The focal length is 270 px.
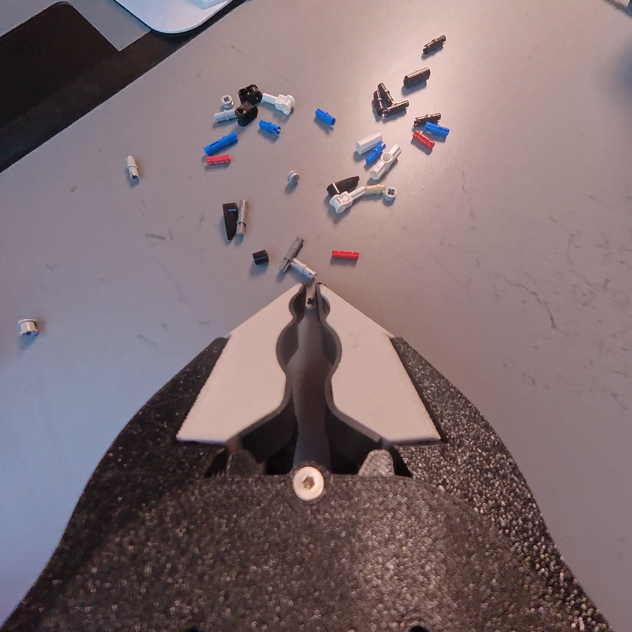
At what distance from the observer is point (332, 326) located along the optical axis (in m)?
0.10

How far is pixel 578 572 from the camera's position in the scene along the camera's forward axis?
0.12m

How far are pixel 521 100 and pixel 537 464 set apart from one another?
8.78 inches

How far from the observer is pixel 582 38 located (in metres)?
0.18

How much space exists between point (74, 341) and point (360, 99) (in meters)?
0.24

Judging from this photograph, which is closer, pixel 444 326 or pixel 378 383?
pixel 378 383

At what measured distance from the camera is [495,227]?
15.8 centimetres

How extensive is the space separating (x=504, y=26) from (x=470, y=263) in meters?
0.19

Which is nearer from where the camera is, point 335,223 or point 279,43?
point 335,223

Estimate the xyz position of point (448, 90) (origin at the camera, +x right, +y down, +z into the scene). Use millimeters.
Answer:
(90, -154, 181)

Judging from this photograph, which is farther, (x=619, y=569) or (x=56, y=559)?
(x=619, y=569)

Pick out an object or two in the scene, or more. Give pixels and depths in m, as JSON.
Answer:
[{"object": "small grey pin", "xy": [310, 298], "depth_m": 0.153}]

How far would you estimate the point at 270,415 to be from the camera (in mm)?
69

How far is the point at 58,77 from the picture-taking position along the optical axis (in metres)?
0.20

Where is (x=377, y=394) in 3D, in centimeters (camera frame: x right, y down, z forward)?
(1.8, 2.2, 7.6)

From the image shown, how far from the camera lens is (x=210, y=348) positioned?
0.301ft

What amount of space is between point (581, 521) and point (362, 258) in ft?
0.54

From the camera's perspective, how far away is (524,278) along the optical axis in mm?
150
